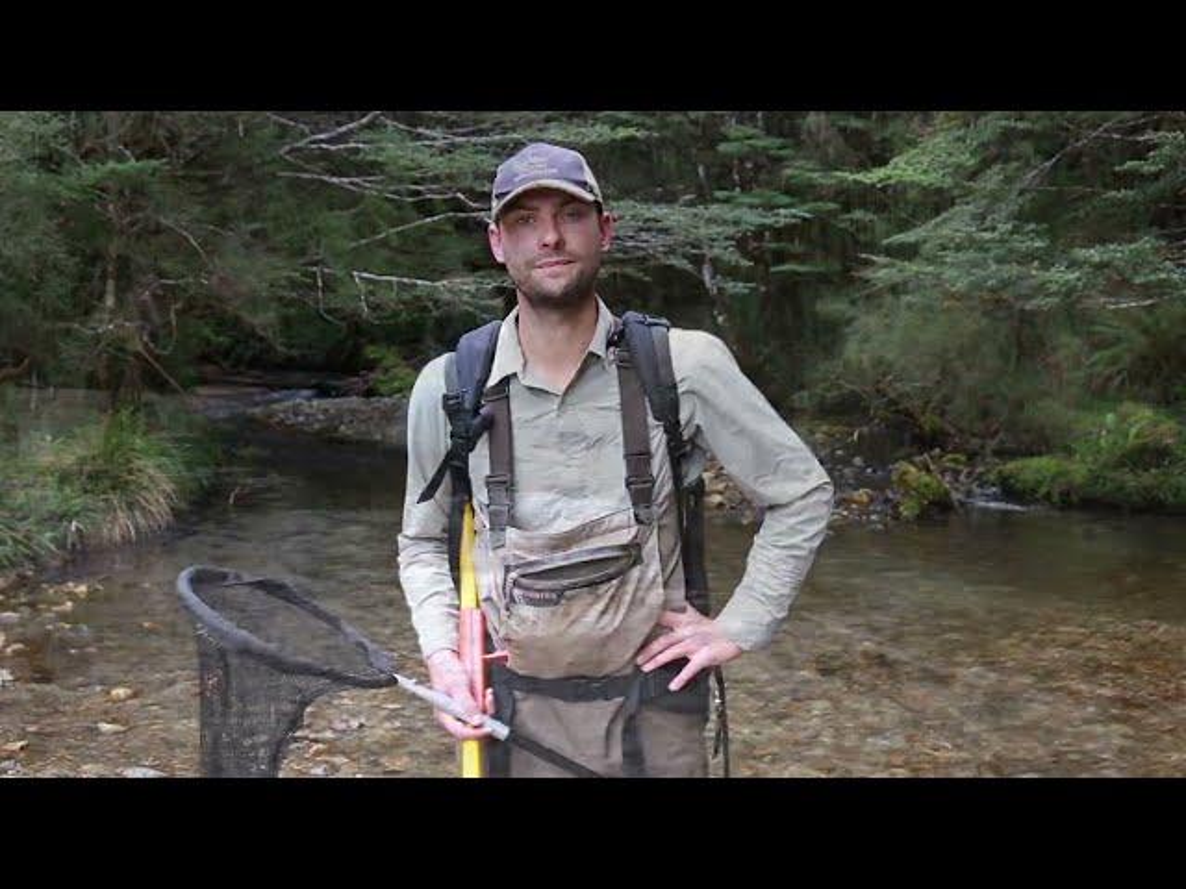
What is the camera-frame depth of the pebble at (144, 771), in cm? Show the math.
Edges: (117, 773), (165, 772)
Physical span across the view: about 21.4 cm
Span in pixels = sqrt((165 - 117)^2 + (773 - 772)^2) = 48 px
Focal length: about 1220 px
Distance from the camera = focal length * physical span / span in pixels = 1220 * 21.4 / 48 = 543.9 cm
